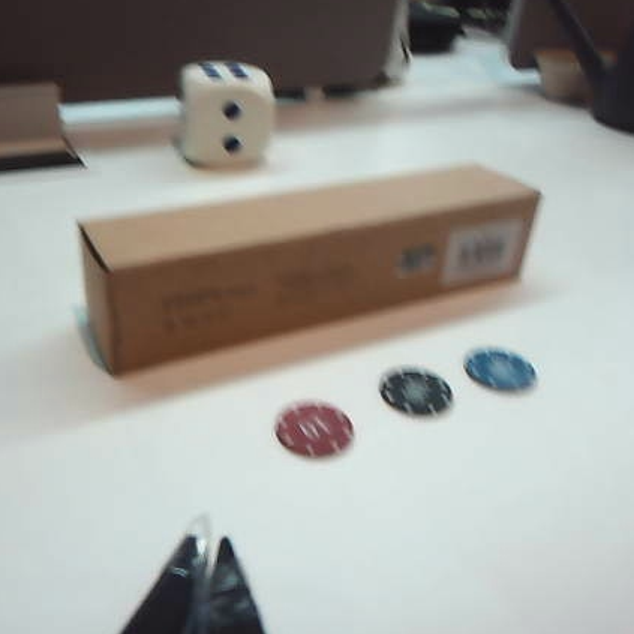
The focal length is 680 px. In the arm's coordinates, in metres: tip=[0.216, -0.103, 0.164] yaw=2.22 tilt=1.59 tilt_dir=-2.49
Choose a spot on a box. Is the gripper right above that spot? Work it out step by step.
Box: at (303, 263)
Going straight down, the gripper lands: below the picture
Gap right in the picture ≈ 0.025 m
Gap up in the picture ≈ 0.285 m
Picture right, in the arm's axes = (cos(yaw), sin(yaw)) = (cos(2.22), sin(2.22)) = (-0.605, 0.797)
Picture up, in the arm's axes = (-sin(yaw), cos(yaw)) = (-0.797, -0.605)
Move = gap right · picture right + gap up · picture up = 0.025 · (-0.605, 0.797) + 0.285 · (-0.797, -0.605) = (-0.242, -0.152) m
Target = tip + move = (0.216, -0.103) + (-0.242, -0.152) = (-0.026, -0.255) m
Length of the move = √((-0.242)² + (-0.152)²) = 0.286 m
Lined up (within 0.02 m)? 0.286 ≥ 0.02, so no
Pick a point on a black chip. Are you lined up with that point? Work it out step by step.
Black chip: at (418, 391)
Going straight down, the gripper lands: below the picture
Gap right in the picture ≈ 0.087 m
Gap up in the picture ≈ 0.233 m
Picture right, in the arm's axes = (cos(yaw), sin(yaw)) = (cos(2.22), sin(2.22)) = (-0.605, 0.797)
Picture up, in the arm's axes = (-sin(yaw), cos(yaw)) = (-0.797, -0.605)
Move = gap right · picture right + gap up · picture up = 0.087 · (-0.605, 0.797) + 0.233 · (-0.797, -0.605) = (-0.238, -0.072) m
Target = tip + move = (0.216, -0.103) + (-0.238, -0.072) = (-0.022, -0.175) m
Length of the move = √((-0.238)² + (-0.072)²) = 0.249 m
Lined up (within 0.02 m)? 0.249 ≥ 0.02, so no
